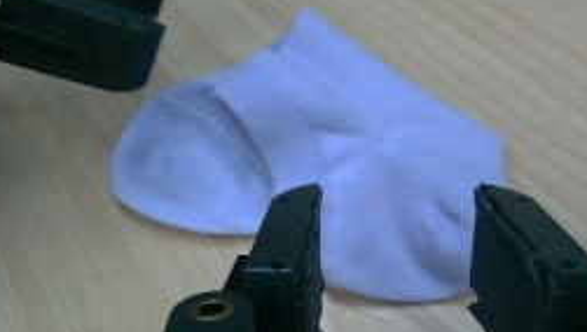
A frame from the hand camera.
What is the depth value of the point at <162, 54>? Answer in centimetres. Just the number. 22.6
What depth does the camera see the point at <148, 279> at? Answer in centimetres. Just the number. 16.0
camera to the point at <256, 3> distance pls
Answer in centimetres. Just the number. 23.7
From the viewpoint of this shot, is the point at <85, 258> under 29 centimetres away? Yep
What is the distance between the camera and the point at <225, 134>? Answer in centimetres. Just the number. 17.2
From this vantage point, how far off is the point at <19, 202>? Answer in centimetres. Just the number. 18.8
So how far away from us is the point at <59, 256> in this picture? Answer in centimetres. Just the number. 17.1
